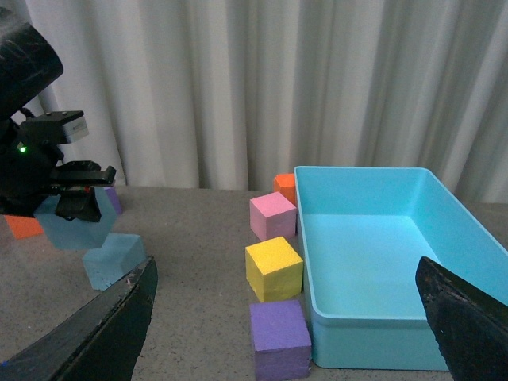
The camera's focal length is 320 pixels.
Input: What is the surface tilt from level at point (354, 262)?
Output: ~1°
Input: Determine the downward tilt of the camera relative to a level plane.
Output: ~29°
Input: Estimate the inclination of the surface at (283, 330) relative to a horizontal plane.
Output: ~2°
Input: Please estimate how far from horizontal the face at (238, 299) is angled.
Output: ~0°
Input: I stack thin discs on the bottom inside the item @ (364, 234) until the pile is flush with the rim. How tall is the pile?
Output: ~3.8 inches
